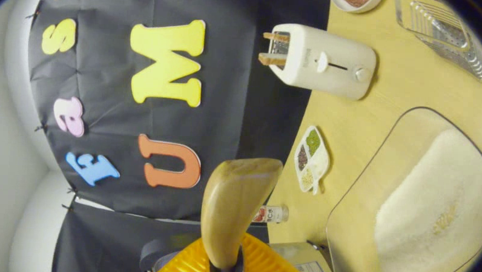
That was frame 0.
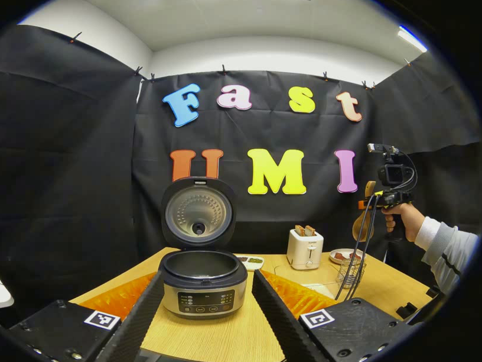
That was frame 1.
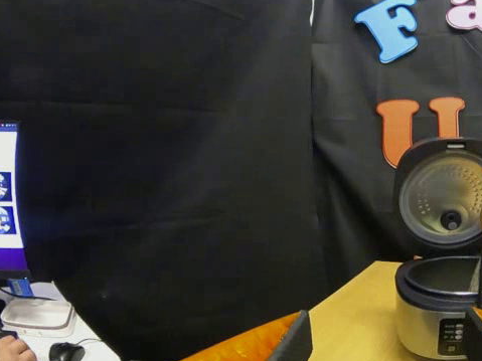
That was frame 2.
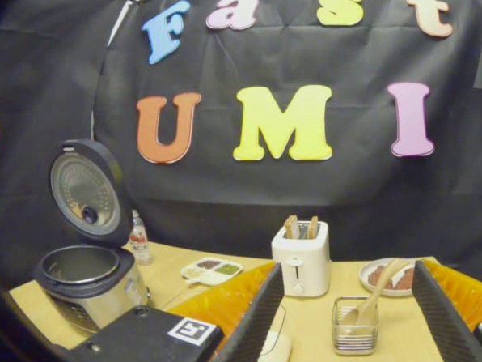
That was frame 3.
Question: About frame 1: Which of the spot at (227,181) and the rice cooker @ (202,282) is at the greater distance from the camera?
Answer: The spot at (227,181).

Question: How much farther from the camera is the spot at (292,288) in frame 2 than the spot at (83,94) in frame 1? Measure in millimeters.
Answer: 488 millimeters.

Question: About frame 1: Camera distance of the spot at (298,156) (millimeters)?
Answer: 1095 millimeters.

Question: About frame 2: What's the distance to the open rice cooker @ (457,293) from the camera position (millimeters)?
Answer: 326 millimeters.

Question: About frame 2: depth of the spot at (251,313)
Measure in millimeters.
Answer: 1020 millimeters.

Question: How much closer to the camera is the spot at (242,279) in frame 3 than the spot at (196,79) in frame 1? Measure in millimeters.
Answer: 974 millimeters.

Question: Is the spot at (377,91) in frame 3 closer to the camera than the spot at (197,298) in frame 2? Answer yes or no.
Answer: Yes.

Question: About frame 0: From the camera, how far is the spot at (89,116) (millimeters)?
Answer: 657 millimeters.

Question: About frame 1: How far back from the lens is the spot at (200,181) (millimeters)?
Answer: 487 millimeters.

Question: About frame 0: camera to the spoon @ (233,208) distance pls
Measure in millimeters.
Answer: 76 millimeters.

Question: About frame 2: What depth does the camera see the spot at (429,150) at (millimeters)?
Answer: 449 millimeters.

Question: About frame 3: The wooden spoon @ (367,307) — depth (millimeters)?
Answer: 329 millimeters.

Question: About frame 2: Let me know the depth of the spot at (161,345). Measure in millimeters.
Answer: 847 millimeters.

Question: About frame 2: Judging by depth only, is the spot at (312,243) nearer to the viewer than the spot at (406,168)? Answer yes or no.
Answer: No.

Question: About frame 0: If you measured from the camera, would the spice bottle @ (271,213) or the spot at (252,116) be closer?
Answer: The spice bottle @ (271,213).

